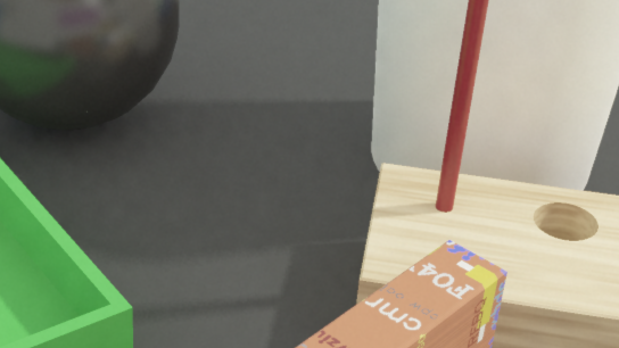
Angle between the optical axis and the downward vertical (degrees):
55
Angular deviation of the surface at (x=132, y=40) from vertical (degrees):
13
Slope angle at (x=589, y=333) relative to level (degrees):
90
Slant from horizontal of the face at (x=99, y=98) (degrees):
74
